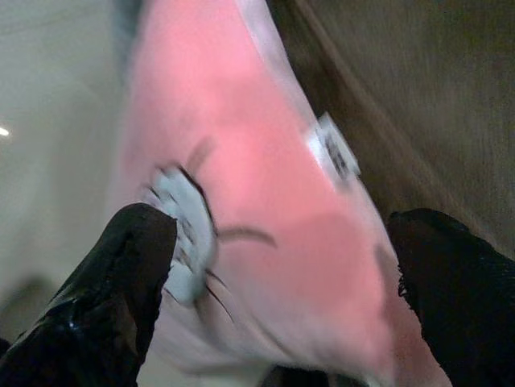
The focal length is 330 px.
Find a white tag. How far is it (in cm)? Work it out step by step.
Location: (174, 193)
Opposite edges: (168, 170), (198, 296)
Size in the image = √((198 - 168)² + (296 - 170)²) = 130 px
True size ≈ 6.7 cm
Depth = focal length × true size / size in the image = 330 × 6.7 / 130 = 17.0 cm
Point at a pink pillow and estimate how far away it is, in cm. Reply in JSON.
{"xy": [302, 277], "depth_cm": 12.7}
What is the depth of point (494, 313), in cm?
6.8
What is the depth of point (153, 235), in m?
0.08
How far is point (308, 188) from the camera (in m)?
0.12
